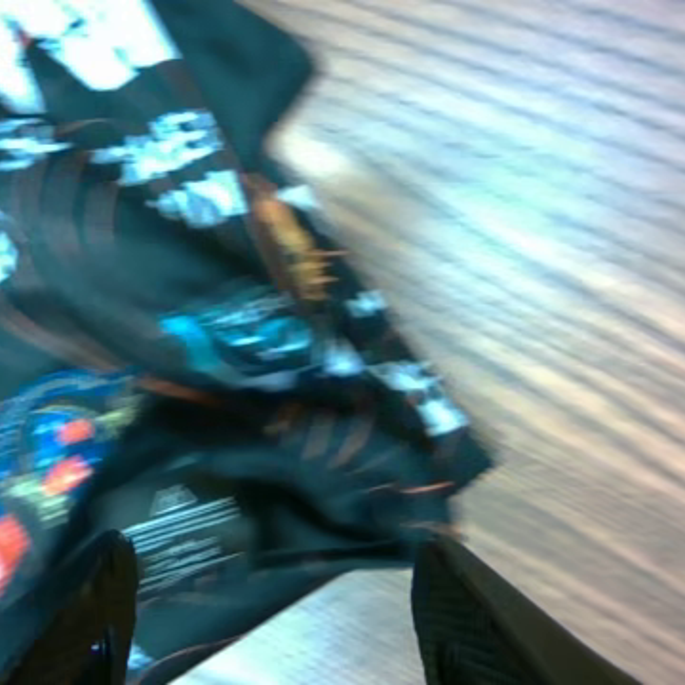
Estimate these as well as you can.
Your fingertips get to the fabric near (8, 257) if you move the hand 8.1 cm left, 1.6 cm up and 10.9 cm forward.
